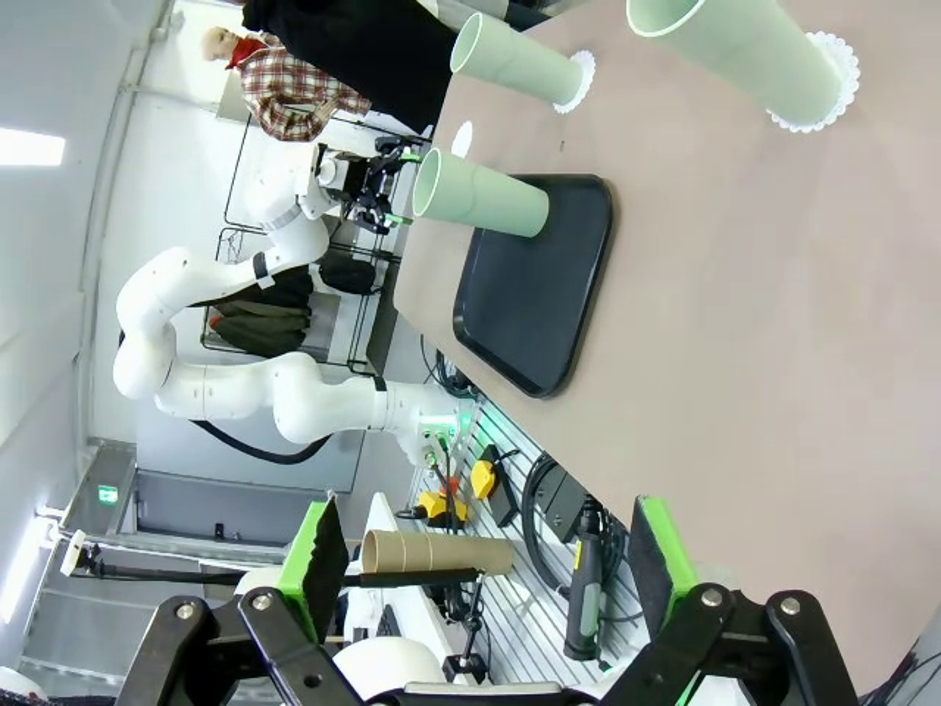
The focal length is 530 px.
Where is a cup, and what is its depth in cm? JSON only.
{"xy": [456, 190], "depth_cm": 58.9}
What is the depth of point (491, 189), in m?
0.608
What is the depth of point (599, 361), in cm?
53.4
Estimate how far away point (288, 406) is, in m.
0.971
